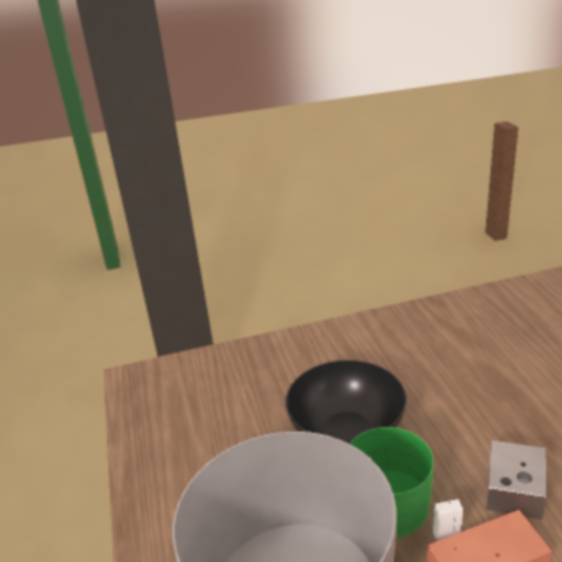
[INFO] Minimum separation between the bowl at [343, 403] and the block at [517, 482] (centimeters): 13
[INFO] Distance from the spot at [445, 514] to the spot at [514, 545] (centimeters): 9
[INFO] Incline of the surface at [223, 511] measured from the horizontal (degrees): 83
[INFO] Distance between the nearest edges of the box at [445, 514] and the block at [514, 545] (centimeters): 1
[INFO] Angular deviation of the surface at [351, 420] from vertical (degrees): 90
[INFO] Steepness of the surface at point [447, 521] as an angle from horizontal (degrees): 90
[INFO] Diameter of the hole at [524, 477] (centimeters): 2
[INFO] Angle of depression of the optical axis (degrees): 31
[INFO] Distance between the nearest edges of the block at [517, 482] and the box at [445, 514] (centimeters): 5
